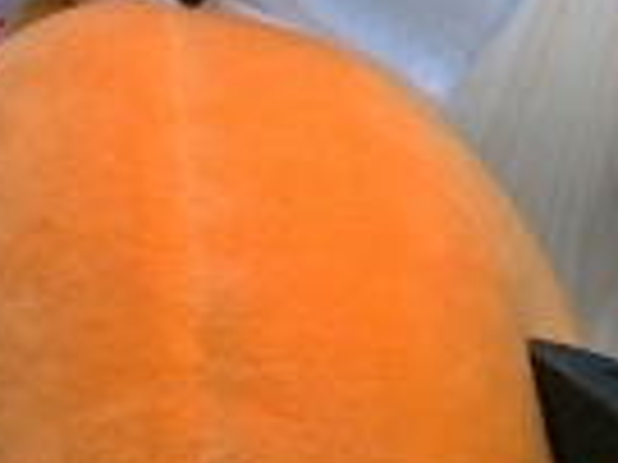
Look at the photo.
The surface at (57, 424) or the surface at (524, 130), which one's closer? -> The surface at (57, 424)
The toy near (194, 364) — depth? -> 80 millimeters
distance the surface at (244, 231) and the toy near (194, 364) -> 14 millimeters
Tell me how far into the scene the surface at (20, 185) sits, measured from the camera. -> 93 millimeters
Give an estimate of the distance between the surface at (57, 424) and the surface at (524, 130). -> 254 millimeters
